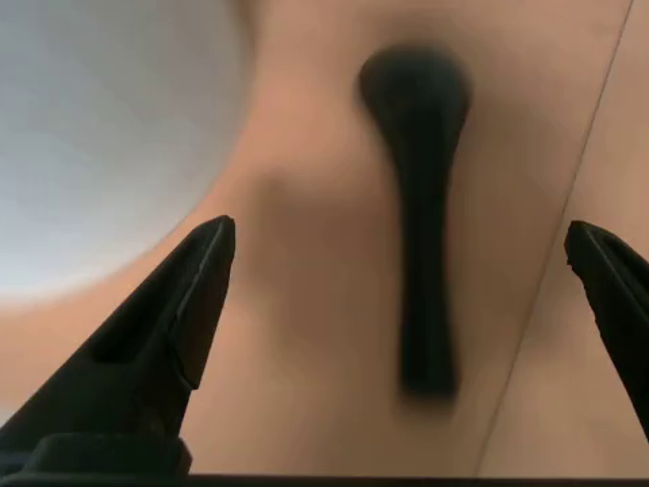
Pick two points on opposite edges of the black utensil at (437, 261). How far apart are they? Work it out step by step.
Real span ≈ 15.7 cm
Opposite edges: (407, 44), (456, 390)
Apparent span = sqrt((456 - 407)^2 + (390 - 44)^2) = 349 px
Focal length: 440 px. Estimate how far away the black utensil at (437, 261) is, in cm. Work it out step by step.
Depth = focal length * real span / apparent span = 440 * 15.7 / 349 = 19.8 cm
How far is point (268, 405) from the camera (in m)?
0.166
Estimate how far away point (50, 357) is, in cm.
16.2
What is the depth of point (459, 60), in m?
0.218
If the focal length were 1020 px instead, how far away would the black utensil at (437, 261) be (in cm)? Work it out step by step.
Depth = focal length * real span / apparent span = 1020 * 15.7 / 349 = 45.9 cm
